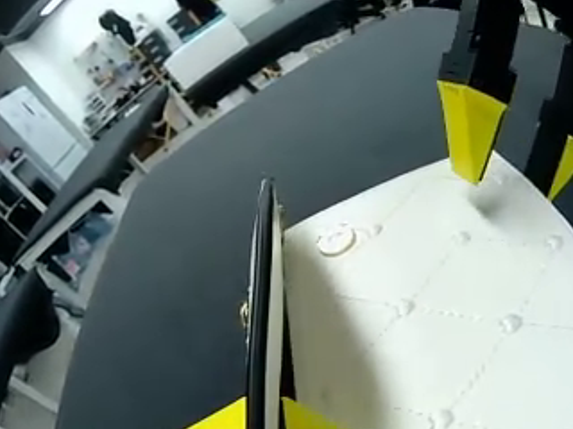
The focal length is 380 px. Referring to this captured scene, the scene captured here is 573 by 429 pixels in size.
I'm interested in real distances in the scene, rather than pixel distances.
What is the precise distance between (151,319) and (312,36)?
4.303ft

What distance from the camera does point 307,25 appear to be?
1337 mm

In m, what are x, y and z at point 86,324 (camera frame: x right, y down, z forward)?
(-0.266, 0.140, 0.438)

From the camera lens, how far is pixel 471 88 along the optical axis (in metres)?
0.131

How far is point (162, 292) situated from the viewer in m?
0.381

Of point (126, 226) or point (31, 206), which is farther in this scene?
point (31, 206)

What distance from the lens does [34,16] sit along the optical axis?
169.56 inches

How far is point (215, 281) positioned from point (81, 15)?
598.5 centimetres

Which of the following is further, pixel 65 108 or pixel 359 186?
pixel 65 108

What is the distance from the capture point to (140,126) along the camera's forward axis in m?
1.830

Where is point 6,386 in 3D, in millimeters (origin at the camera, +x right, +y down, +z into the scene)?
(-689, 399, 668)

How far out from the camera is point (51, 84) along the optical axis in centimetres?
460.9

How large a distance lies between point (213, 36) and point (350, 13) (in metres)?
3.027

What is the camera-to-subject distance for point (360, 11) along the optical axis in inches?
154.21

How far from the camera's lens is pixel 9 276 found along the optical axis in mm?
2603

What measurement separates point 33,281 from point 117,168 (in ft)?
2.063

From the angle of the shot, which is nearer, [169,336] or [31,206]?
[169,336]

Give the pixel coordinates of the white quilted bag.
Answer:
(498,361)
